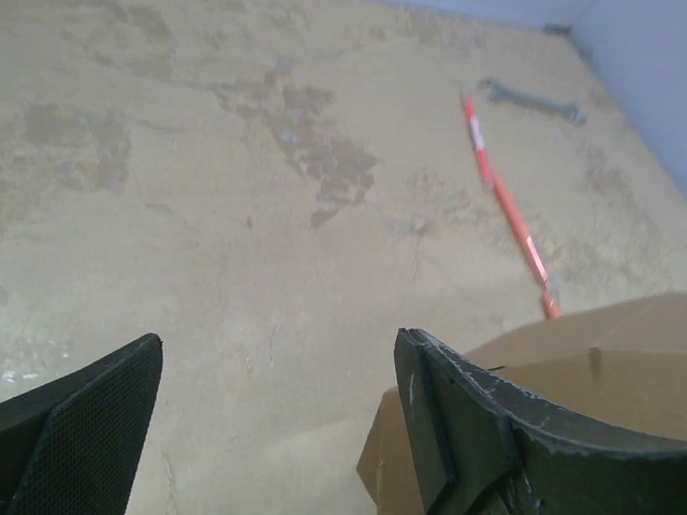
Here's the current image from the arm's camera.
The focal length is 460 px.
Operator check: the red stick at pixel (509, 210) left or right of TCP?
right
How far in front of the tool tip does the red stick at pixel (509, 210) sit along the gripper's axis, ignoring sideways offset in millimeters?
273
